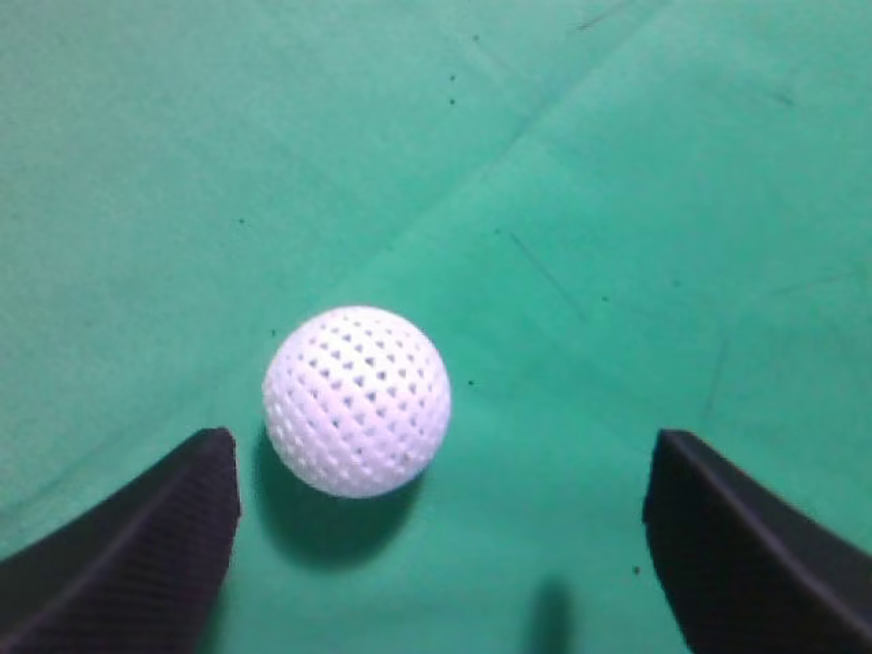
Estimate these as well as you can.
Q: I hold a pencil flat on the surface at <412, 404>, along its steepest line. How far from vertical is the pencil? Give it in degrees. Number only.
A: 56
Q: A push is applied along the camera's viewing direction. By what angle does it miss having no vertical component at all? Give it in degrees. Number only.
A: 83
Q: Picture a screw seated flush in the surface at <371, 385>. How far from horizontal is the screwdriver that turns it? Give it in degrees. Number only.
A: 73
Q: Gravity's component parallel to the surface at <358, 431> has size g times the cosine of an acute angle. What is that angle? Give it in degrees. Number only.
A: 76
